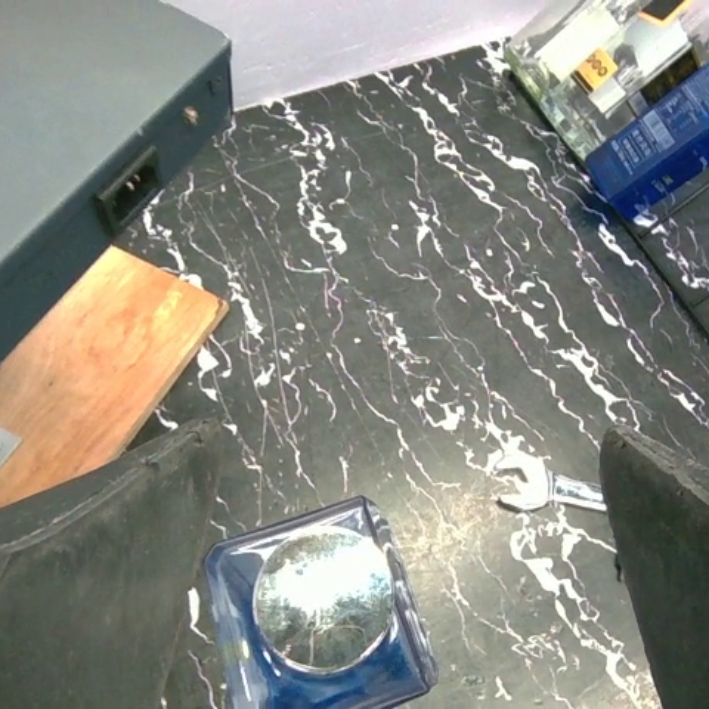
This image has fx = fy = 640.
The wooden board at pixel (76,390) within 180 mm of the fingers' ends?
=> no
